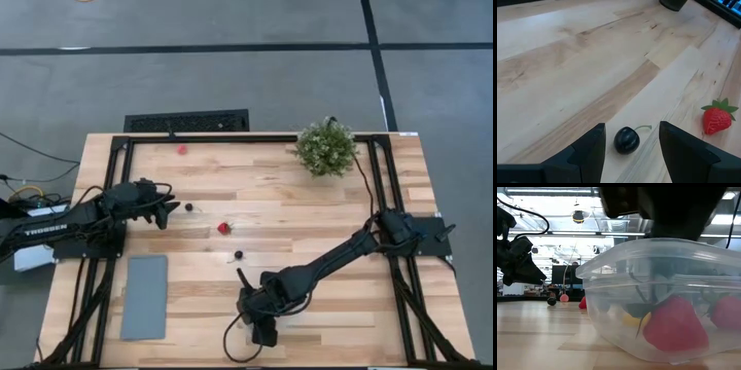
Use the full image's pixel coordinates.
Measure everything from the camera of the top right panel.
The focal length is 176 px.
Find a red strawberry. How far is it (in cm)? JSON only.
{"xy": [716, 119], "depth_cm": 22.2}
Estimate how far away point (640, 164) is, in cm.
17.4
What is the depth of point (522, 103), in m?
0.17
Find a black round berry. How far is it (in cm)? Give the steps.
Pixel: (626, 140)
Endpoints: (616, 150), (635, 131)
Size in pixels = √((635 - 616)² + (150 - 131)²) = 27 px
Real size ≈ 2.5 cm
Distance from the camera = focal length × real size / size in pixels = 176 × 2.5 / 27 = 16.3 cm
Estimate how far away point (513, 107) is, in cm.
16.7
